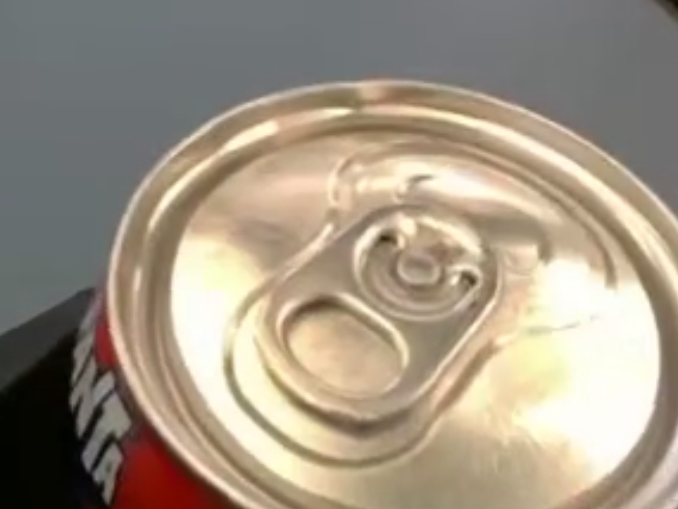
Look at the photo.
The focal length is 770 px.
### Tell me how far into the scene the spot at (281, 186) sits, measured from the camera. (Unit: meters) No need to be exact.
About 0.08 m

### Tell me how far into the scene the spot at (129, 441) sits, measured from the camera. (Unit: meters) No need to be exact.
About 0.07 m

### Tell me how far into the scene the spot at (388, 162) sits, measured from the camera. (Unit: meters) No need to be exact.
About 0.08 m

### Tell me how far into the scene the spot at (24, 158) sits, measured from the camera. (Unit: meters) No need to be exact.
About 0.24 m

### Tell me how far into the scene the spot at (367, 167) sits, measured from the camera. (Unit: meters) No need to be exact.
About 0.08 m

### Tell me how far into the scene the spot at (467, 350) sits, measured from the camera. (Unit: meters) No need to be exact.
About 0.07 m

